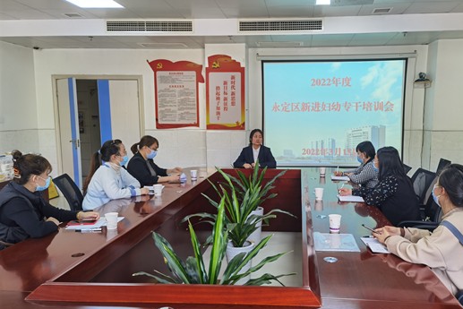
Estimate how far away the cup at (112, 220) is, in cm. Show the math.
Edge pixels: (111, 212), (111, 230)
True size ≈ 10.8 cm
Size in the image = 230 - 212 = 18 px
Focal length ≈ 420 px
Distance from the camera = focal length × true size / size in the image = 420 × 10.8 / 18 = 252.0 cm
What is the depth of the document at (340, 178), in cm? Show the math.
Edge pixels: (330, 177), (349, 179)
True size ≈ 19.8 cm
Size in the image = √((349 - 330)² + (179 - 177)²) = 19 px
Distance from the camera = focal length × true size / size in the image = 420 × 19.8 / 19 = 437.7 cm
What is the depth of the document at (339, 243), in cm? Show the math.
Edge pixels: (313, 241), (356, 242)
True size ≈ 22.1 cm
Size in the image = √((356 - 313)² + (242 - 241)²) = 43 px
Distance from the camera = focal length × true size / size in the image = 420 × 22.1 / 43 = 215.9 cm
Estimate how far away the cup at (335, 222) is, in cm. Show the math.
Edge pixels: (334, 213), (334, 232)
True size ≈ 11.1 cm
Size in the image = 232 - 213 = 19 px
Distance from the camera = focal length × true size / size in the image = 420 × 11.1 / 19 = 245.4 cm
